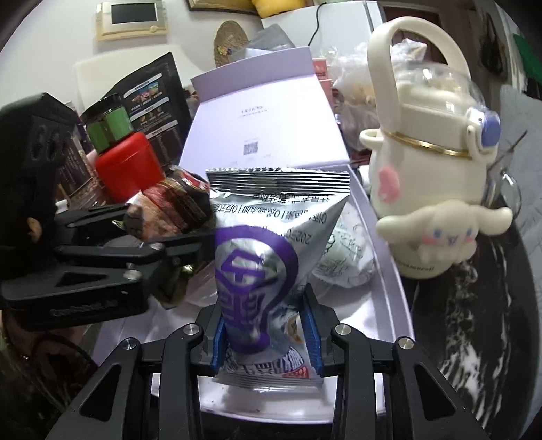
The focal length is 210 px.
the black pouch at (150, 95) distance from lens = 0.296 m.
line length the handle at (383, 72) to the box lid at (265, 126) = 0.201 m.
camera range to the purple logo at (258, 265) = 0.075 m.
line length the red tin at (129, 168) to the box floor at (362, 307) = 0.335 m.
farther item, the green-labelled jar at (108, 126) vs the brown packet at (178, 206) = The green-labelled jar.
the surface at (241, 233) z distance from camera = 0.078 m.
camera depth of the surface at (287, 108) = 0.274 m.
